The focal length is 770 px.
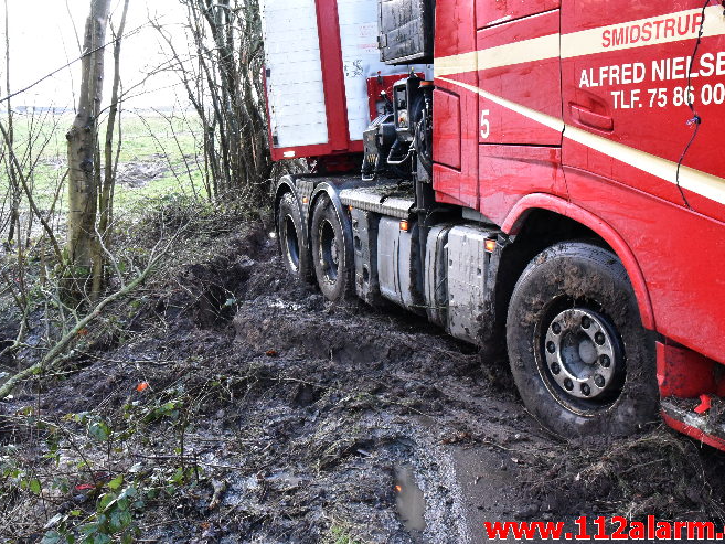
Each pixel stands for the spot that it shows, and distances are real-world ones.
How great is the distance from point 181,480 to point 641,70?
308cm

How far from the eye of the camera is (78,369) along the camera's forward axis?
6.55 metres

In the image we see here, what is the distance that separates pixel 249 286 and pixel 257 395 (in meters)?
3.67

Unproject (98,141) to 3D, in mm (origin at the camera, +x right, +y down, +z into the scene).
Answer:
(-2890, -1427, 8358)

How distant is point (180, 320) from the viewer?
7726 mm

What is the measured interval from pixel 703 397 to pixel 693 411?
3.7 inches

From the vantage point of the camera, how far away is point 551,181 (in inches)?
166

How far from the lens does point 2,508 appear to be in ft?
12.4

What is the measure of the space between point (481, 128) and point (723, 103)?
193 centimetres

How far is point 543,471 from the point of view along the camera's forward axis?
3.89m

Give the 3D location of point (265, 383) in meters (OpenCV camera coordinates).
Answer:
(-0.71, 0.81, 5.55)

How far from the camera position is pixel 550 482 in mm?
3752

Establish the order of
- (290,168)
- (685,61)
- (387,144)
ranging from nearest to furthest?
1. (685,61)
2. (387,144)
3. (290,168)

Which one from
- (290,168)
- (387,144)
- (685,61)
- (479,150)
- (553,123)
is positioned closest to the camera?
(685,61)

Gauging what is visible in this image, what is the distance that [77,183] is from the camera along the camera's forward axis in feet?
26.3

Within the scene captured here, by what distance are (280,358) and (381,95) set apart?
3543mm

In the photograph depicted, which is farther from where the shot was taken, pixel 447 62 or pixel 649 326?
pixel 447 62

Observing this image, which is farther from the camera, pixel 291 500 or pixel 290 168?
pixel 290 168

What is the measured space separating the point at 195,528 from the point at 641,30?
315 cm

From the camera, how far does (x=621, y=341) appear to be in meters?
3.84

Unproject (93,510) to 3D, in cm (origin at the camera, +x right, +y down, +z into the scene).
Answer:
(-137, 121, 387)

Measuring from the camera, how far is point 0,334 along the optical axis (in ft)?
26.1

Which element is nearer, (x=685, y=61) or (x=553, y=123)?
(x=685, y=61)
